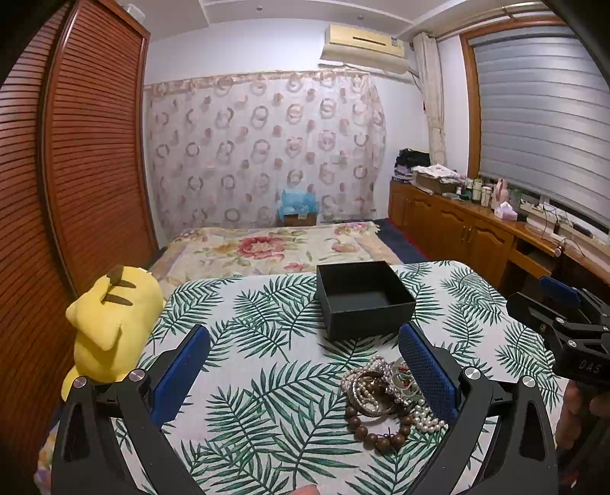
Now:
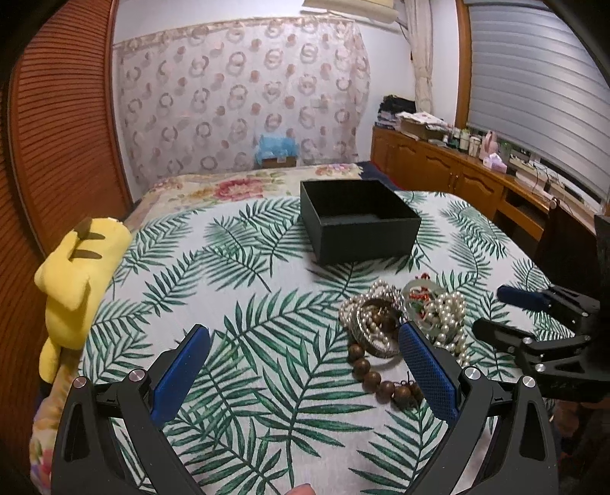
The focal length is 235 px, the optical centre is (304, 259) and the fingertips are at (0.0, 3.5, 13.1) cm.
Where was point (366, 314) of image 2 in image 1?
[361, 384]
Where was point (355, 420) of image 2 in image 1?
[346, 460]
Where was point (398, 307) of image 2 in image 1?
[386, 380]
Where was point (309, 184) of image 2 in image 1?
[323, 267]
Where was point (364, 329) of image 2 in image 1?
[358, 396]
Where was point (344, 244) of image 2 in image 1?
[350, 325]
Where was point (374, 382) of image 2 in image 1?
[362, 434]
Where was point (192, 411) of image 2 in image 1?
[223, 447]
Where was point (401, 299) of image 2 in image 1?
[390, 373]
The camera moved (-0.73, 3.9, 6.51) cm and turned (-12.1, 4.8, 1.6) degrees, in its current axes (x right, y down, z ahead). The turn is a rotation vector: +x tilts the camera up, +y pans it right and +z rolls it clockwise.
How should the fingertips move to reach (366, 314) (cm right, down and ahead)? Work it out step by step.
Same point in image 1: (361, 384)
Lens distortion: too large to triangulate
Estimated depth ~ 19.5 cm
Right of the camera ~ 5.4 cm
Down from the camera ~ 4.8 cm
From the fingertips = (right, down, depth) - fingertips = (5.4, 4.8, 19.5) - (0.0, 3.5, 13.1) = (5.4, 1.3, 6.4) cm
Would closing now pinch that exact spot? no
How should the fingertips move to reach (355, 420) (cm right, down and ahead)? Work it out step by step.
Same point in image 1: (346, 460)
Lens distortion: too large to triangulate
Estimated depth ~ 13.9 cm
Right of the camera ~ 3.7 cm
Down from the camera ~ 11.8 cm
From the fingertips = (right, down, depth) - fingertips = (3.7, 11.8, 13.9) - (0.0, 3.5, 13.1) = (3.7, 8.3, 0.8) cm
Would closing now pinch that exact spot? no
